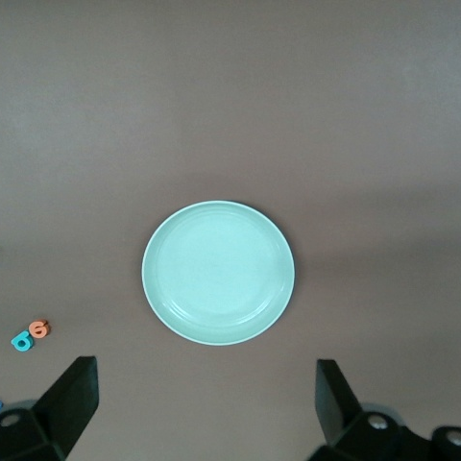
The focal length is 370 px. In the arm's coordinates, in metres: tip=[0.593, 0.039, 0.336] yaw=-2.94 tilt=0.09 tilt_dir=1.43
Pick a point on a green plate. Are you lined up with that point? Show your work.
Green plate: at (218, 264)
Where the gripper would land: (231, 228)
Offset right in the picture ~ -0.017 m
Offset up in the picture ~ -0.051 m
Picture right, in the arm's axes = (cos(yaw), sin(yaw)) = (cos(-2.94), sin(-2.94)) = (-0.980, -0.200)
Picture up, in the arm's axes = (-sin(yaw), cos(yaw)) = (0.200, -0.980)
Move = offset right * picture right + offset up * picture up = -0.017 * (-0.980, -0.200) + (-0.051) * (0.200, -0.980) = (0.006, 0.053) m
Goal = tip + move = (0.593, 0.039) + (0.006, 0.053) = (0.599, 0.092) m
Length of the move = sqrt(0.006**2 + 0.053**2) = 0.053 m
Lined up (within 0.02 m)? 0.053 >= 0.02, so no
